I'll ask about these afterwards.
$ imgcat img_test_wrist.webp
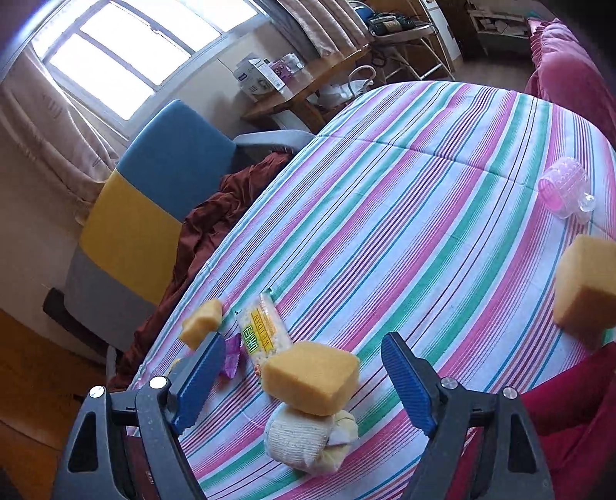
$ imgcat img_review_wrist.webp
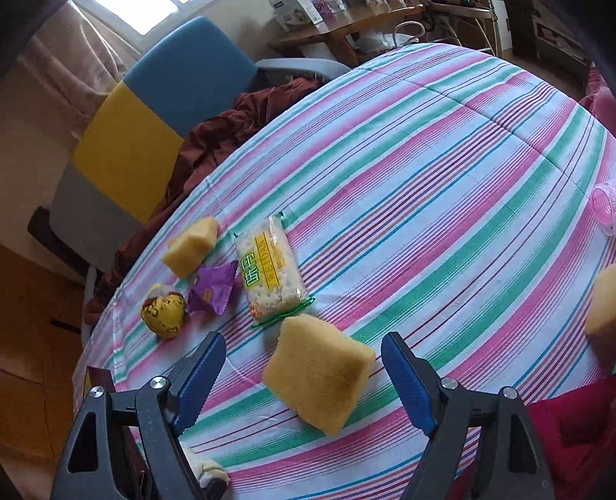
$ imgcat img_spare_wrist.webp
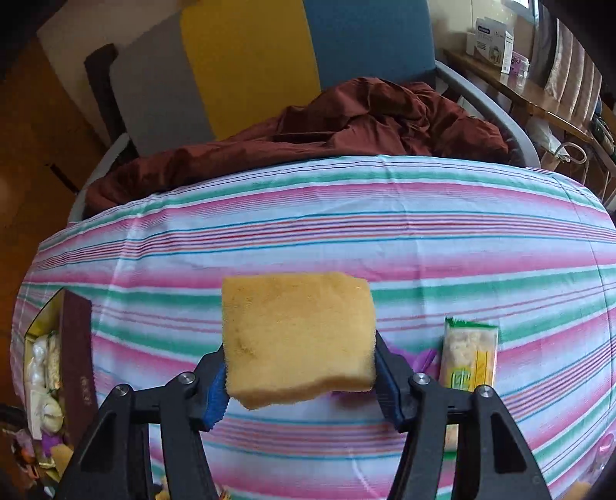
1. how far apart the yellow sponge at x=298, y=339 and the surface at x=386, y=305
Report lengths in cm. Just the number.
10.7
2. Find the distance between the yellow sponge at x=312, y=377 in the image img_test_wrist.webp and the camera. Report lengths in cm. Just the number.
14.0
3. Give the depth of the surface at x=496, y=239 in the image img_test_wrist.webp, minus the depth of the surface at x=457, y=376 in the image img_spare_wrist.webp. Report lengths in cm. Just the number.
2.9
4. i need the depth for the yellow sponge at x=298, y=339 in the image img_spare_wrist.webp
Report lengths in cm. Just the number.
9.1
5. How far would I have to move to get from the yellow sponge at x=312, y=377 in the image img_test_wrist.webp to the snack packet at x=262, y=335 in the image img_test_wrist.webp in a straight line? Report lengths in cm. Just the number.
11.0
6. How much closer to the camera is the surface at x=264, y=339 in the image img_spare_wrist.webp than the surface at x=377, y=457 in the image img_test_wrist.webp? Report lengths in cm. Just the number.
4.0
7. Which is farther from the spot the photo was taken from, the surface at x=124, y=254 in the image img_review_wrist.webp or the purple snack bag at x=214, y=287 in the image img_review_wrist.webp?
surface at x=124, y=254 in the image img_review_wrist.webp
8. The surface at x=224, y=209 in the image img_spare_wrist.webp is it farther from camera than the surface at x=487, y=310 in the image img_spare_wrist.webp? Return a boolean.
true
